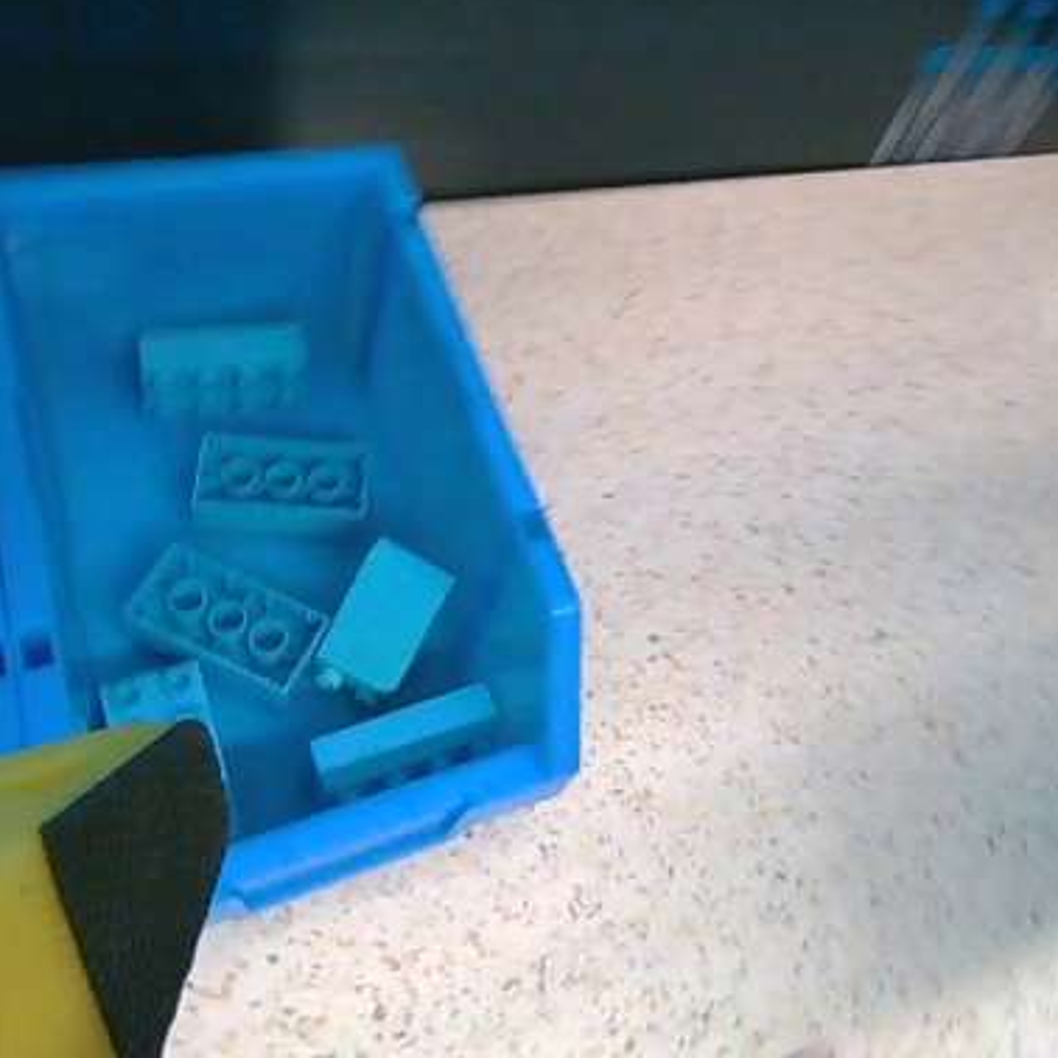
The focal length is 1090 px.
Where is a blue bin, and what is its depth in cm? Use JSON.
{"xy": [88, 258], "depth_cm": 39.2}
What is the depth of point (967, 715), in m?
0.488
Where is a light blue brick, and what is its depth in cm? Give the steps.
Pixel: (398, 594)
Edge pixels: (348, 687), (416, 558)
Apparent span = sqrt((416 - 348)**2 + (687 - 558)**2) = 146 px
True span ~ 5.3 cm
Distance from the camera = focal length * true span / apparent span = 1090 * 5.3 / 146 = 39.6 cm
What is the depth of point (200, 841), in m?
0.089
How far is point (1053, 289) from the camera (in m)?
0.689
